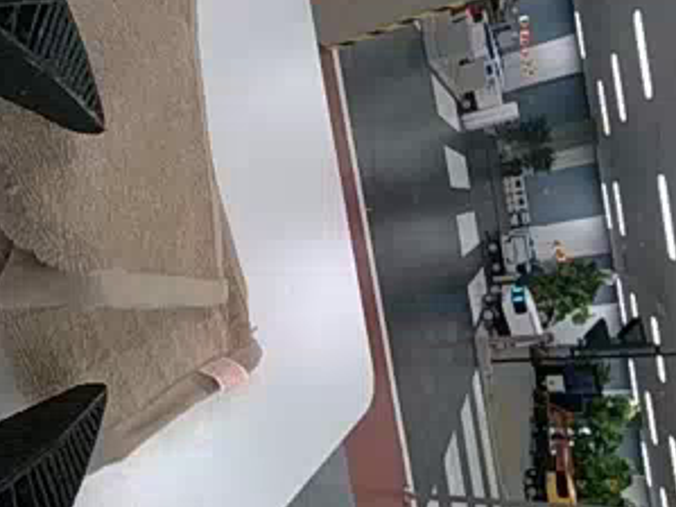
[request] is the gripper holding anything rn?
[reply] It doesn't look like it's holding anything; the two fingers are apart.
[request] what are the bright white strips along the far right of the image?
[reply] ceiling lights
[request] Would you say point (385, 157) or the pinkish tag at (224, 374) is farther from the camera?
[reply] The more distant is point (385, 157).
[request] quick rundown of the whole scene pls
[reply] A brown towel with a small pinkish tag lies on a white tabletop, with two black ribbed gripper fingers at the left edge. Beyond the table is a street-like setting with grey road, white markings, vehicles and green trees. The picture looks turned sideways, with rows of bright ceiling lights down the right side.
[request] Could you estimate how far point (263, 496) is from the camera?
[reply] Around 0.37 m.
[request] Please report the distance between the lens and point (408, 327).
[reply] 3.92 m or so.
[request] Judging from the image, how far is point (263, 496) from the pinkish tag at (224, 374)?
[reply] I get 0.13 m.
